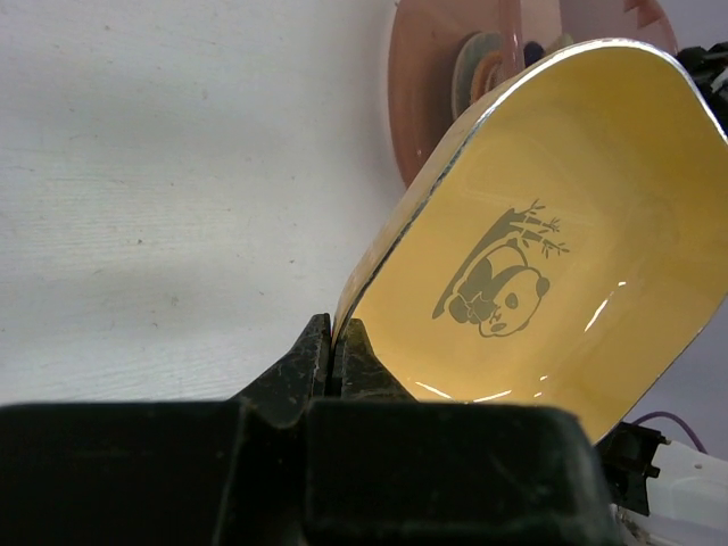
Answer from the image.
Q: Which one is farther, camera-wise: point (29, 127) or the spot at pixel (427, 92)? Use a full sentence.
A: Of point (29, 127) and the spot at pixel (427, 92), the one farther from the camera is the spot at pixel (427, 92).
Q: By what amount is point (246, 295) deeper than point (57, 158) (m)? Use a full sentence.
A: How much farther point (246, 295) is than point (57, 158) from the camera: 0.075 m.
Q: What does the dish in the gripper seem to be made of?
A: It seems to be made of smooth, glossy plastic or a similar hard material.
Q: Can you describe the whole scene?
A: A dark gripper is holding a yellow dish with a grey panda and bamboo picture over a pale, lightly marked surface. Behind the dish is a pinkish-brown container with some rounded items in it. At the lower right, part of a white and black device with a purple cable is visible.
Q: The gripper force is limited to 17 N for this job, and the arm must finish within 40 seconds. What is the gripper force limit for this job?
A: The gripper force limit is 17 N.
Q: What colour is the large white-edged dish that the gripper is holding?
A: The dish is yellow.
